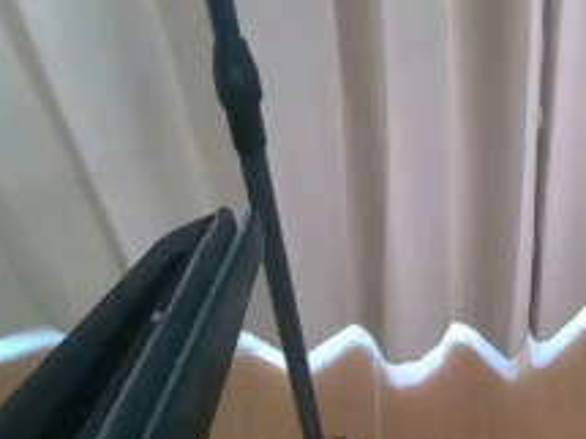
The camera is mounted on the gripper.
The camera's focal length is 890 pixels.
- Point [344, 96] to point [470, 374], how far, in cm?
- approx. 56.7 cm
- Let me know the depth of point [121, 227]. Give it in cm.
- approx. 135.2 cm
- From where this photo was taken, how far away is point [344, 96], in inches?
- approx. 47.1 in
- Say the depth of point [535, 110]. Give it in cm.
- approx. 112.3 cm
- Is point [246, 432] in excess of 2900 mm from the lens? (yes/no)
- no
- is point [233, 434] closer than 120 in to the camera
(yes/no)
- yes
